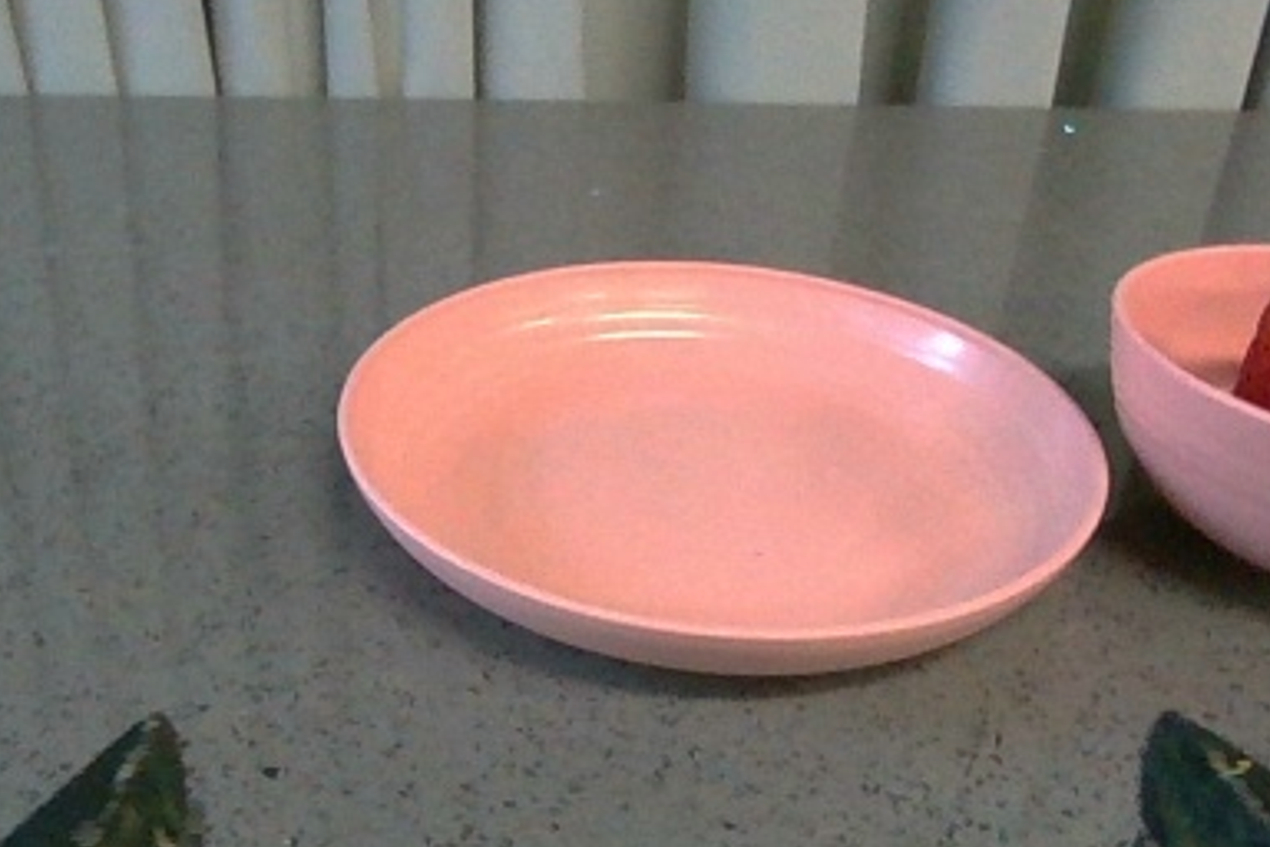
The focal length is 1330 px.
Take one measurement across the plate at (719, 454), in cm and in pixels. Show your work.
True size ≈ 18.5 cm
Opposite edges: (348, 468), (1106, 468)
Size in the image = 1106 - 348 = 758 px
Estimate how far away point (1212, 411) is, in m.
0.297
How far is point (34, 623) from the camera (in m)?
0.309
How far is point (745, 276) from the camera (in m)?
0.424
